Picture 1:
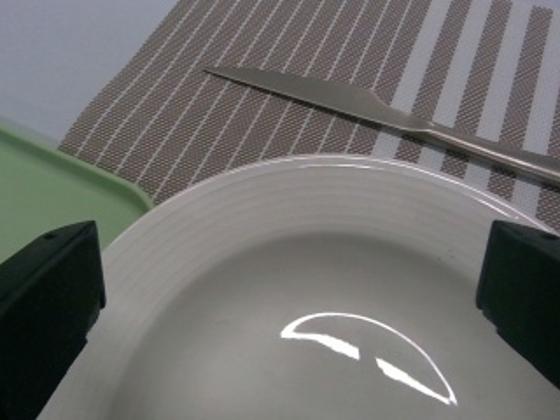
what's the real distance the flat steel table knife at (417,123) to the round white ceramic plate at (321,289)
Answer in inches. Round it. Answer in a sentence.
The flat steel table knife at (417,123) and the round white ceramic plate at (321,289) sit about 4 in from each other.

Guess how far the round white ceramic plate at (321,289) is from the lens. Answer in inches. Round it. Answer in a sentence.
The picture puts the round white ceramic plate at (321,289) at a depth of 6 in.

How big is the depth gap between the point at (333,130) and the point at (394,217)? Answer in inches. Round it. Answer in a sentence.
From the camera, the point at (333,130) is more distant than the point at (394,217) by 2 in.

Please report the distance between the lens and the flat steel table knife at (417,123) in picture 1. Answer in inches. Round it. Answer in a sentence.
Relative to the camera, the flat steel table knife at (417,123) in picture 1 sits at a depth of 8 in.

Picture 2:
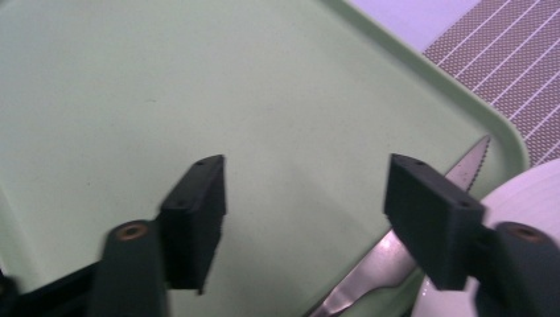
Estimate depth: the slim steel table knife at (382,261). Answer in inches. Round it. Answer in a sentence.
As far as I can tell, the slim steel table knife at (382,261) is 6 in from the camera.

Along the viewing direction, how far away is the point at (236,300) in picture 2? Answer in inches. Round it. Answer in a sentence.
The point at (236,300) in picture 2 is at a depth of 6 in.

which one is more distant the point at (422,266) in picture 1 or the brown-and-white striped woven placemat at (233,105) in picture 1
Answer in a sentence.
Given the point at (422,266) in picture 1 and the brown-and-white striped woven placemat at (233,105) in picture 1, the farther one from the lens is the brown-and-white striped woven placemat at (233,105) in picture 1.

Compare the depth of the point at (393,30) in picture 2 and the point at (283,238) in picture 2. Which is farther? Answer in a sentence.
When the point at (393,30) in picture 2 and the point at (283,238) in picture 2 are compared by camera distance, the farther is the point at (393,30) in picture 2.

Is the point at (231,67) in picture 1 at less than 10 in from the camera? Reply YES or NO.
YES

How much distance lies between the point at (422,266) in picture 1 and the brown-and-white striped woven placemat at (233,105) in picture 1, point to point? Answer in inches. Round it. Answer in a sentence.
Taking depth into account, the point at (422,266) in picture 1 and the brown-and-white striped woven placemat at (233,105) in picture 1 are 5 in apart.

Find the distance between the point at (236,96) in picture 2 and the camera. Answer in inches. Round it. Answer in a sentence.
Along the camera's viewing axis, the point at (236,96) in picture 2 is 8 in out.

